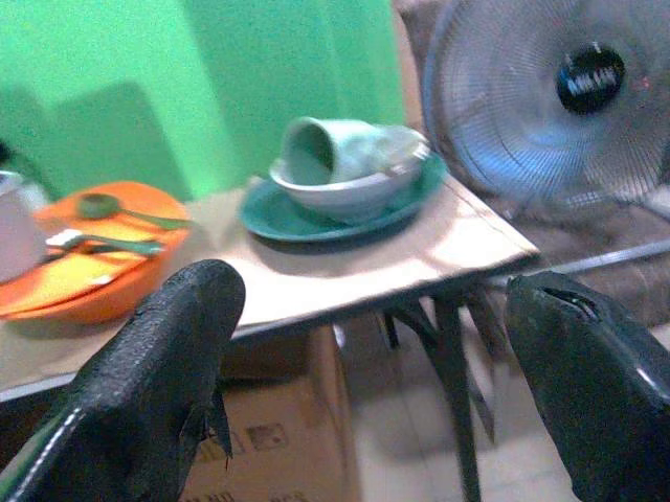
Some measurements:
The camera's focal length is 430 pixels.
nearer the camera, the point at (386, 153) or the point at (177, 87): The point at (386, 153)
measured distance the pale green cup at pixel (335, 146) to the point at (504, 205): 464 millimetres
proximity winner the pale green cup at pixel (335, 146) vs the point at (497, 113): The pale green cup at pixel (335, 146)
range to the point at (583, 45): 609 millimetres
distance from camera to the point at (186, 115): 545 millimetres
the point at (497, 113) to the point at (386, 153) straight line: 340 millimetres
